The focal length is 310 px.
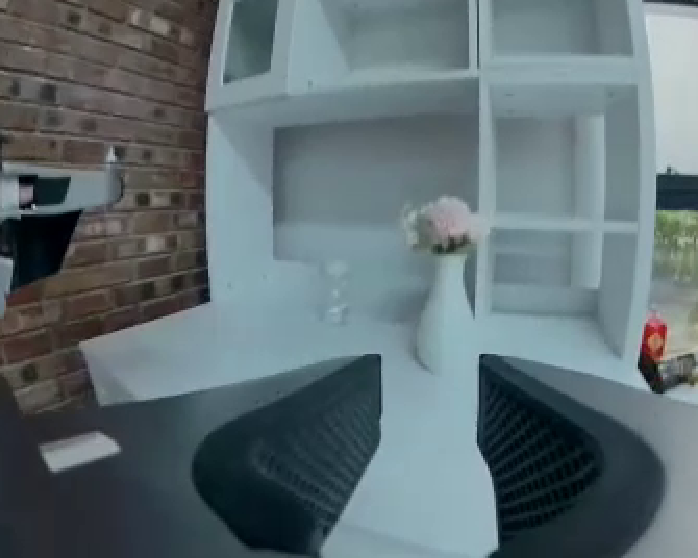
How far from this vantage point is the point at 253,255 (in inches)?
38.87

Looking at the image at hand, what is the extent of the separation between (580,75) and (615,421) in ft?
1.751

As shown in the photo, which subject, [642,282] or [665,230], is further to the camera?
[665,230]

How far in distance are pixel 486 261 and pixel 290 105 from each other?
56.4 cm

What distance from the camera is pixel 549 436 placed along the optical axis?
0.067 metres

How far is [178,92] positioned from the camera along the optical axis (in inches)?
30.74

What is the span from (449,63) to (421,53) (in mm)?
85

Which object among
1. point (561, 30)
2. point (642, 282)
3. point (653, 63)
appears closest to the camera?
point (642, 282)

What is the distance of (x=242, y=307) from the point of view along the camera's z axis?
87.1 cm

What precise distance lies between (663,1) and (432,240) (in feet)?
4.461

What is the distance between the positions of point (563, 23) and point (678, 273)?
3.459ft

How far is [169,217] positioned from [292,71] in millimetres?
542

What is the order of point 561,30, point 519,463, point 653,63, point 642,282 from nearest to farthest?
point 519,463, point 642,282, point 561,30, point 653,63

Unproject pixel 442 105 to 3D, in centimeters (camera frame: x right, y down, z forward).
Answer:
(19.6, -38.5, 60.2)

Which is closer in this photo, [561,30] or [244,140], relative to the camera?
[561,30]

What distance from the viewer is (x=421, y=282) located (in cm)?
82.7

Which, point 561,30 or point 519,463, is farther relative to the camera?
point 561,30

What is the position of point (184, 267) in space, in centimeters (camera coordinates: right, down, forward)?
(-49.0, -1.9, 94.2)

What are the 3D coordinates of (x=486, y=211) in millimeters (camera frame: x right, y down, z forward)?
(225, -108, 475)

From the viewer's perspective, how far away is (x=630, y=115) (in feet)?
1.093

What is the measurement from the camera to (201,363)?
0.590 metres

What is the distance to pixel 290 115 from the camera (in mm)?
783

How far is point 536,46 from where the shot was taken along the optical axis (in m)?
0.518
